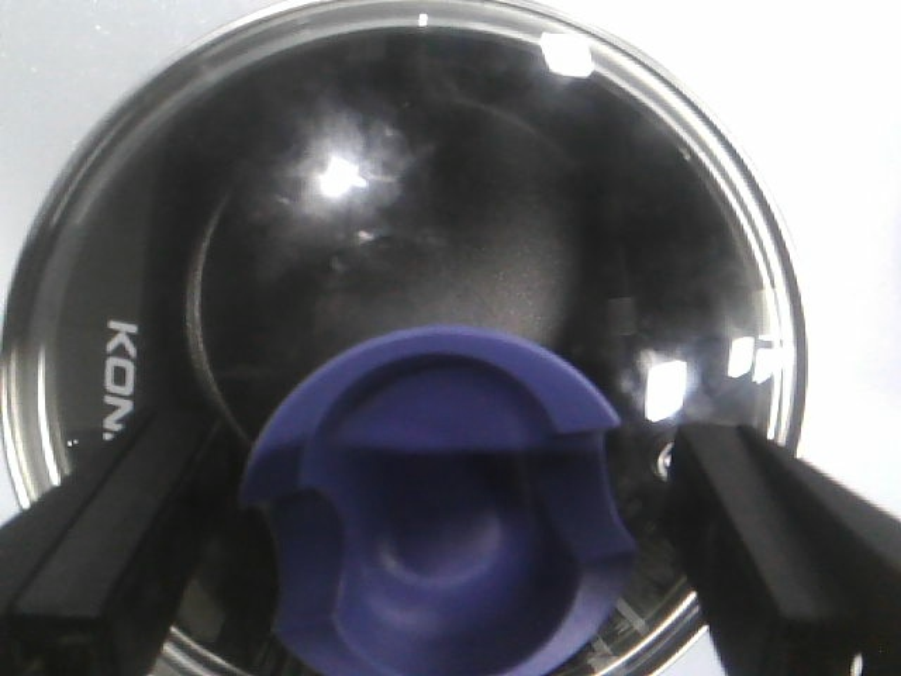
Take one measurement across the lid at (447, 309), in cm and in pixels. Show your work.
Real span ≈ 16.1 cm
Opposite edges: (60, 185), (798, 422)
Span in pixels = √((798 − 60)² + (422 − 185)²) = 775 px
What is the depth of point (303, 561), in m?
0.102
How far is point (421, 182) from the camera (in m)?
0.216
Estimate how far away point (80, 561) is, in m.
0.081
